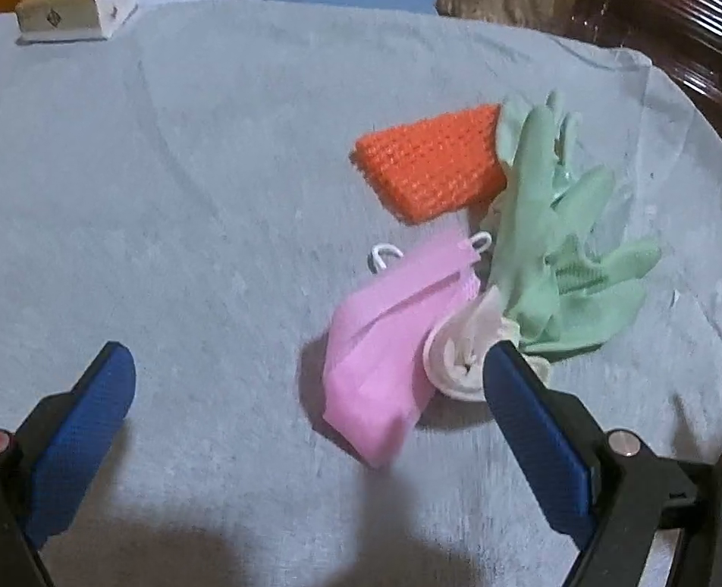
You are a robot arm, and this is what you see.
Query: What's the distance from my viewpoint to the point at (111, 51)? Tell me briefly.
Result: Roughly 34.4 centimetres.
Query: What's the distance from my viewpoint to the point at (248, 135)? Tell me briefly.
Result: Roughly 27.6 centimetres.
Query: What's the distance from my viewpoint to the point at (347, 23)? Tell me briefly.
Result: Roughly 38.7 centimetres.
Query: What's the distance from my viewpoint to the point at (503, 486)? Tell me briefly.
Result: Roughly 16.0 centimetres.
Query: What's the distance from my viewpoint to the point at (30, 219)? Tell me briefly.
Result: Roughly 21.0 centimetres.
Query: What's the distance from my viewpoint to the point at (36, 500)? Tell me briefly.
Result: Roughly 5.9 centimetres.
